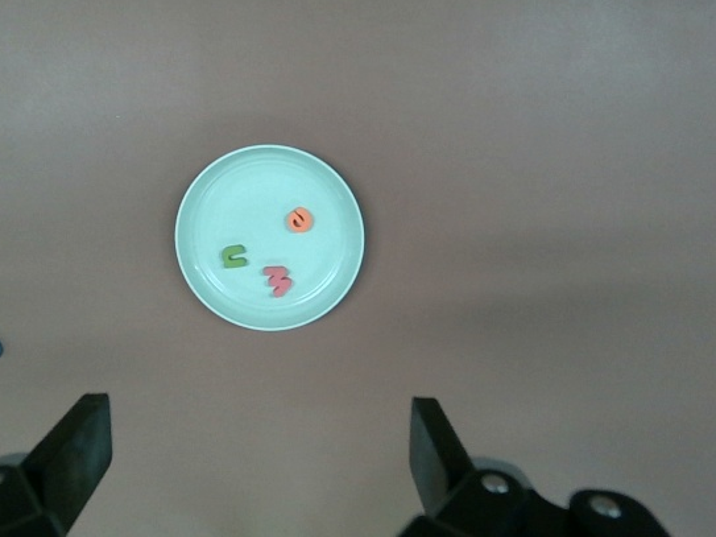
Operator: What's the forward offset of the mint-green plate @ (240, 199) from the fingertips along the tool axis?
Robot: 395 millimeters
Operator: Horizontally speaking, is the mint-green plate right of the tool tip? Write 1 for yes and 0 for no.
Robot: 0
Operator: wrist cam: the mint-green plate above or below the jaws' center line, how far
Robot: up 39 millimeters
